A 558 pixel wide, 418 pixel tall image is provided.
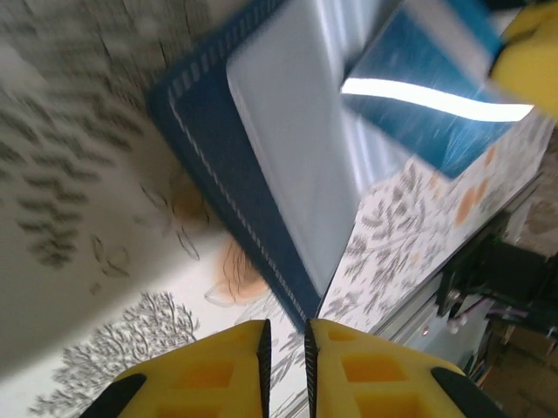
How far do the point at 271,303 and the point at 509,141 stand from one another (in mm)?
345

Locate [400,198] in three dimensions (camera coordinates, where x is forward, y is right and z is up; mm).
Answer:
(209, 73, 7)

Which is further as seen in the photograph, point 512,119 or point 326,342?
point 512,119

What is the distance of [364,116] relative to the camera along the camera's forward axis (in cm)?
13.5

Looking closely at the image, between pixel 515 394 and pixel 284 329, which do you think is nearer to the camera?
pixel 284 329

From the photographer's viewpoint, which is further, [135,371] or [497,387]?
[497,387]

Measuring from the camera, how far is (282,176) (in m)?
0.105

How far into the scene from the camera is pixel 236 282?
130mm

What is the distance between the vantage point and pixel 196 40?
0.288 ft

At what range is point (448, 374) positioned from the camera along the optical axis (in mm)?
61

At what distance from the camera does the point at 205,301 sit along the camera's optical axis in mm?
122

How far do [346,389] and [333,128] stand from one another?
0.295 feet

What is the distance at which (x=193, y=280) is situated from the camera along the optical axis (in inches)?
4.51

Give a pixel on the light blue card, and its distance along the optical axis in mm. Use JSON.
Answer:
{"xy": [427, 105], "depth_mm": 136}

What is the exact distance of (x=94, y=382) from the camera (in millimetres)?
100

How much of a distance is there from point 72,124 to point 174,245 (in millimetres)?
44

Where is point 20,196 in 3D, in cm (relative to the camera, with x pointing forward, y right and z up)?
(7.2, -5.6, 0.3)

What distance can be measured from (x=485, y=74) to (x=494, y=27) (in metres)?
0.017
